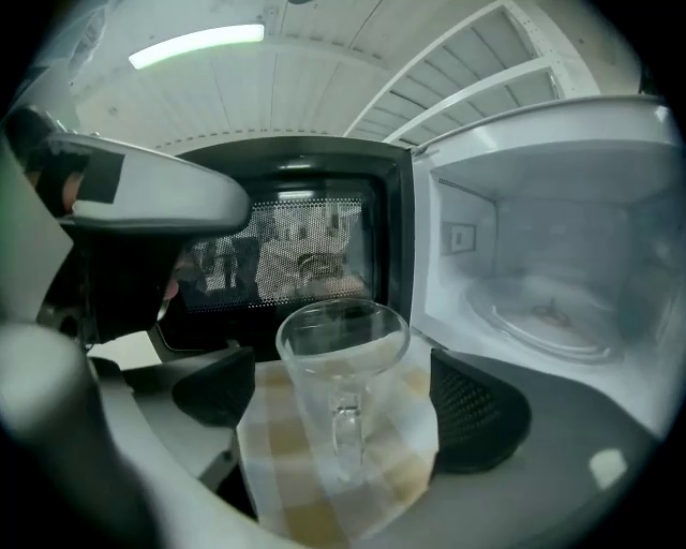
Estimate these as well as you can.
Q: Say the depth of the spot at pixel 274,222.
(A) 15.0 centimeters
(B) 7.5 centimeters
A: A
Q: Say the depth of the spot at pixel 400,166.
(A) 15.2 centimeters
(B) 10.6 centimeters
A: A
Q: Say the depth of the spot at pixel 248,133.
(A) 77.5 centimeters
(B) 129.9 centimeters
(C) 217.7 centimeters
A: C
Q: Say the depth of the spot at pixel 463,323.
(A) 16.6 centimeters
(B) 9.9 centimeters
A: A
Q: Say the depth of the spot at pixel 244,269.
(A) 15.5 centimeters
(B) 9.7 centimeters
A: A
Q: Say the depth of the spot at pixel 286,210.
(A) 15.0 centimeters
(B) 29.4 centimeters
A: A
